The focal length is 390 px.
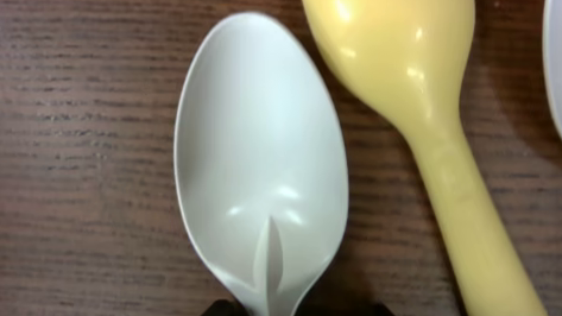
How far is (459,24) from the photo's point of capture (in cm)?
7.6

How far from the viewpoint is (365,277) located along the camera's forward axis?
0.306ft

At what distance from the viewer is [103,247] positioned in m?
0.098

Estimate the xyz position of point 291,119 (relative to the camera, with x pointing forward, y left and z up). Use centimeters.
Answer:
(8.1, -0.2, 0.8)

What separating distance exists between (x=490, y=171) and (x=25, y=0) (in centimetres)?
11.7

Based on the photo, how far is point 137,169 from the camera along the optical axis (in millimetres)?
96

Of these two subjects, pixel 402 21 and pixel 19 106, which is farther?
pixel 19 106

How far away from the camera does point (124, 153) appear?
0.096m

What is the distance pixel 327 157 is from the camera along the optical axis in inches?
3.20

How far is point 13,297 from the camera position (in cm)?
10.2

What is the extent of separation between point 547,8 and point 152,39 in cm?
8.4

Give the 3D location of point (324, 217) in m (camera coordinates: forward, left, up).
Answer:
(0.083, -0.010, -0.013)

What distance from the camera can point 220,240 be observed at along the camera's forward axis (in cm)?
8.6

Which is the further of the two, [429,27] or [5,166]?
[5,166]

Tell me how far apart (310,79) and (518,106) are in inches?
1.96

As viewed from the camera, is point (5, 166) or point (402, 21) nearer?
point (402, 21)

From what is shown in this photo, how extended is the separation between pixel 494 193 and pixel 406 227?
0.022 m

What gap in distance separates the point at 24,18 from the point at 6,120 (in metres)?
0.025

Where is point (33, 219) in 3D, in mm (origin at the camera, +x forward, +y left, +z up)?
(99, 63, -16)

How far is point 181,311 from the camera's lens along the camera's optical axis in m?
0.098
